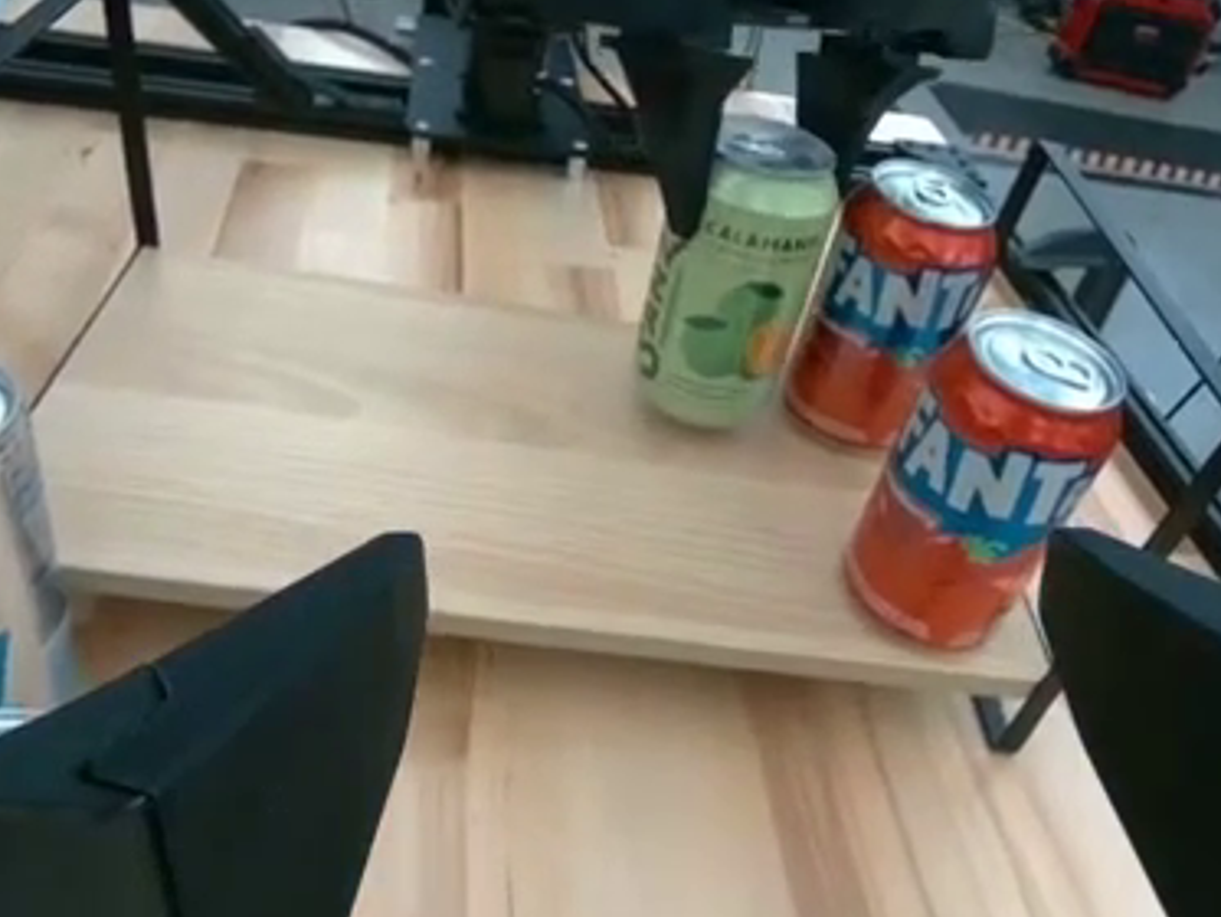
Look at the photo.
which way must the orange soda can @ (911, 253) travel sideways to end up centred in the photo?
Left
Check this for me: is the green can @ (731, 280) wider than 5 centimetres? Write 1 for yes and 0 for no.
1
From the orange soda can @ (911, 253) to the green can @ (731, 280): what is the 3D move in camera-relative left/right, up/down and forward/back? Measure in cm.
Left by 7.2 centimetres, down by 1.1 centimetres, forward by 0.1 centimetres
